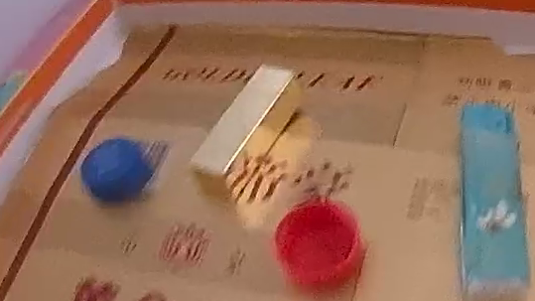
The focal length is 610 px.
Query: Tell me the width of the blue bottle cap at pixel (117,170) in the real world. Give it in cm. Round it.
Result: ~3 cm
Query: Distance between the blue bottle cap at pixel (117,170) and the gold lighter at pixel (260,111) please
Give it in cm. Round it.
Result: ~7 cm
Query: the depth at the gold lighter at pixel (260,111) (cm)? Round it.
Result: ~25 cm
